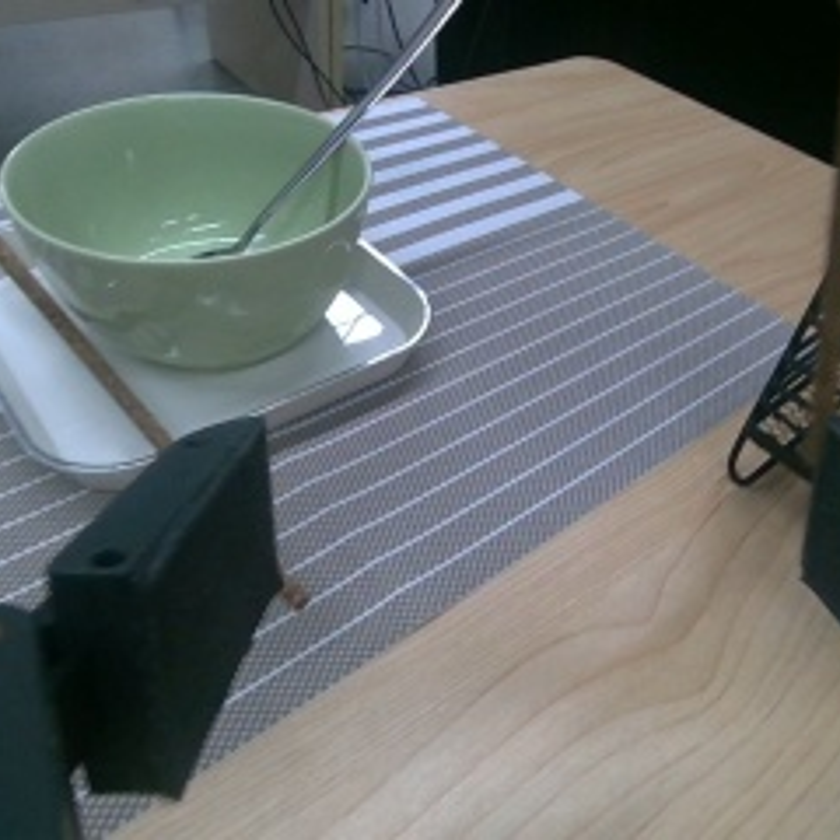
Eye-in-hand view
Edge to edge, the green bowl spans 10.2 centimetres.
The green bowl at (x=141, y=180) lies at a distance from the white tray at (x=78, y=435) of about 10.8 centimetres.
By my estimate, the green bowl is 29.6 centimetres from the camera.
